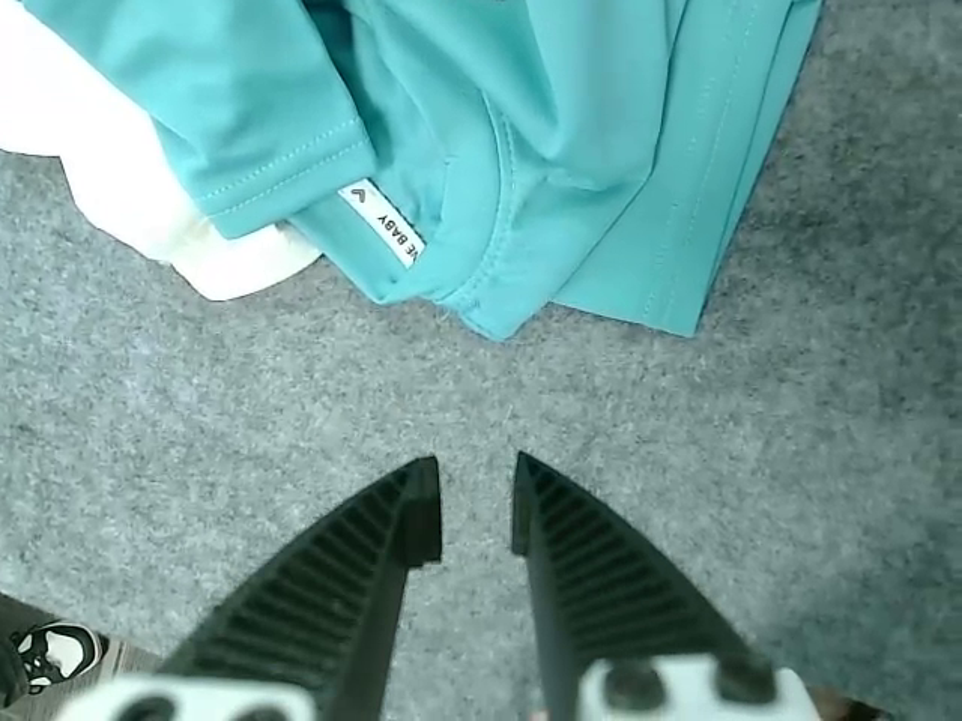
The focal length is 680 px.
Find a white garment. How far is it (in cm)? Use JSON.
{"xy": [227, 265], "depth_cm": 23.2}
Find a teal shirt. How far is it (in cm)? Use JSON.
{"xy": [571, 135], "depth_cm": 19.5}
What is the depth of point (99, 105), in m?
0.208
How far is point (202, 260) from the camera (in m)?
0.231
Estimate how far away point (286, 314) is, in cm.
25.1
